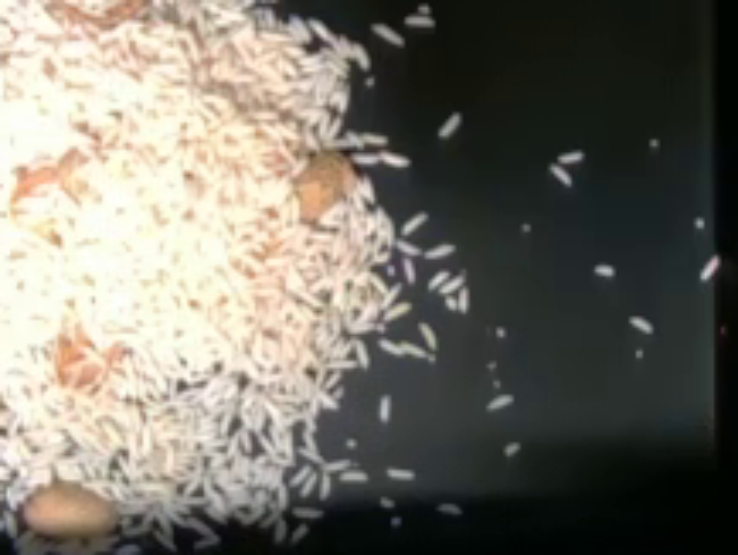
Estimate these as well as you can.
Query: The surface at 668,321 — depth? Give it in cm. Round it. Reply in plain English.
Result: Looking through the camera, the surface at 668,321 is about 26cm away.
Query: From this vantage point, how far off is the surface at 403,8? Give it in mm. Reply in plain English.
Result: The surface at 403,8 lies at roughly 254mm from the camera.
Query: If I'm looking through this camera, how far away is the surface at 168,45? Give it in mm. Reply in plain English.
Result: The surface at 168,45 lies at roughly 256mm from the camera.
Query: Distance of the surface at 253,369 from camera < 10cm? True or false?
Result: False.
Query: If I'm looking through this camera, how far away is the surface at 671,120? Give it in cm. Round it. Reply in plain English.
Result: The surface at 671,120 has a depth from the camera of 25cm.
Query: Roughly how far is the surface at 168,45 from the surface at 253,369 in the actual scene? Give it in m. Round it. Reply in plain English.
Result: The actual distance between the surface at 168,45 and the surface at 253,369 is close to 0.07m.
